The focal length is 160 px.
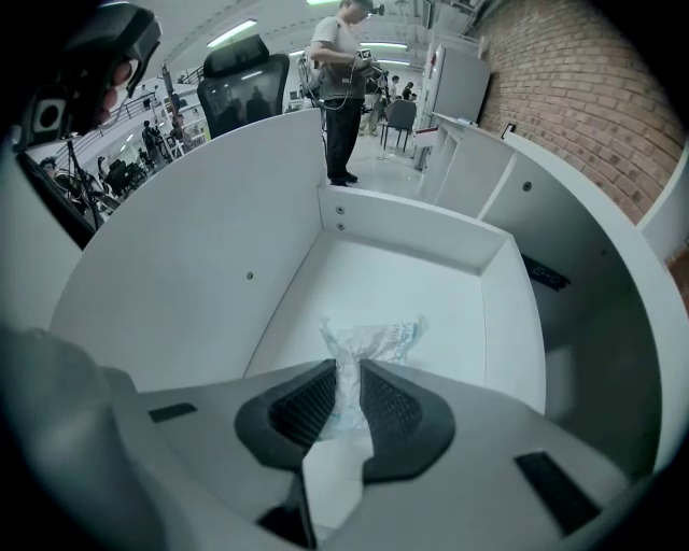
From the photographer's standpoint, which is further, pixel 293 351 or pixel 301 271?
pixel 301 271

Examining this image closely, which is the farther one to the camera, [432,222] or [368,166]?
[368,166]

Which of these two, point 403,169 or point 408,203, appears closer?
point 408,203

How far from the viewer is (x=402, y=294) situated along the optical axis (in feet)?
0.675

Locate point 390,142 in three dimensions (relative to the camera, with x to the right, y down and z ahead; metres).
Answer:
(0.749, -2.301, 2.262)

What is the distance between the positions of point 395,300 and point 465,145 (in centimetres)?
74.0

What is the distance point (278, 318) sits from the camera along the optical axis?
18.5cm

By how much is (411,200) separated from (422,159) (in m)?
2.041

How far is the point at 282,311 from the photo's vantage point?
0.190 metres

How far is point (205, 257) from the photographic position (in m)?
0.102

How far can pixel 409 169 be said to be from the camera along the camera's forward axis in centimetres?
174.5

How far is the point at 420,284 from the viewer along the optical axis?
0.214 metres

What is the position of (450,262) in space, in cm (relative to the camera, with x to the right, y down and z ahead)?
(16.4, -2.3, 22.9)

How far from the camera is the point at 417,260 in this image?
23.5 cm

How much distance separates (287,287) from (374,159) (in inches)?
91.50

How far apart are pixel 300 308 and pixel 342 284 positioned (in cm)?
6.1

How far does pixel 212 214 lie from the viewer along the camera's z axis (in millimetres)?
99
